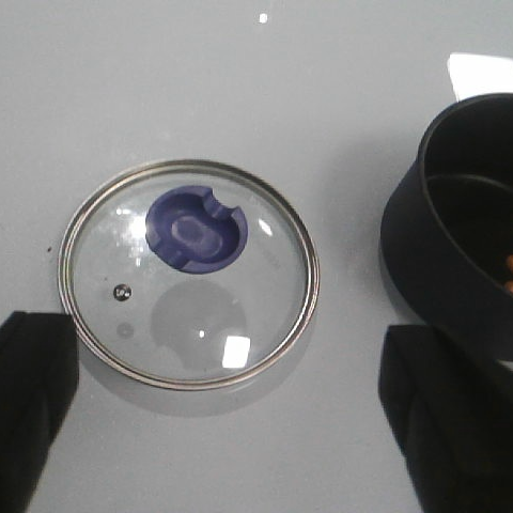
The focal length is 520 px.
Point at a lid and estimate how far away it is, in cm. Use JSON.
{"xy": [189, 267], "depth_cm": 29.7}
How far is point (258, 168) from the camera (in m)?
0.41
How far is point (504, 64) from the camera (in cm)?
51.3
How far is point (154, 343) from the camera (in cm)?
33.2
